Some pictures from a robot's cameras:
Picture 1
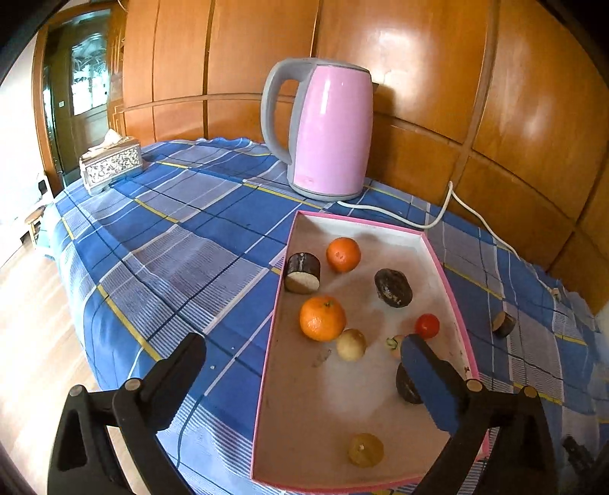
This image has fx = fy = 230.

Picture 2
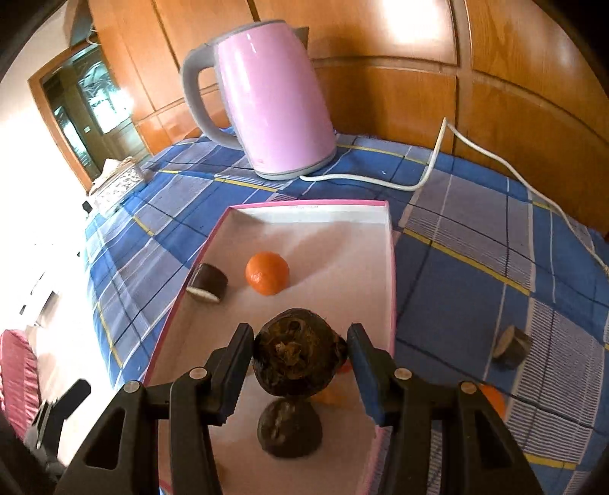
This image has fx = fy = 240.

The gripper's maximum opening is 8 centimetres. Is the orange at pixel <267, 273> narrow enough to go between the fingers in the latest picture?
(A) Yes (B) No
A
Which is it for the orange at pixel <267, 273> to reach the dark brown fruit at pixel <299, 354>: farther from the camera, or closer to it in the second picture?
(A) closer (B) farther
A
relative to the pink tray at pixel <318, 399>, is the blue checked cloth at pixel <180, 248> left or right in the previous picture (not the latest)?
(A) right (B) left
B
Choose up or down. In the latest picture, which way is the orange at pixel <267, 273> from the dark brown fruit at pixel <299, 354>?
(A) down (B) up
B
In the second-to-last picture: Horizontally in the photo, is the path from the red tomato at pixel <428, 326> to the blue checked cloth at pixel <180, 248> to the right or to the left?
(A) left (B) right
A
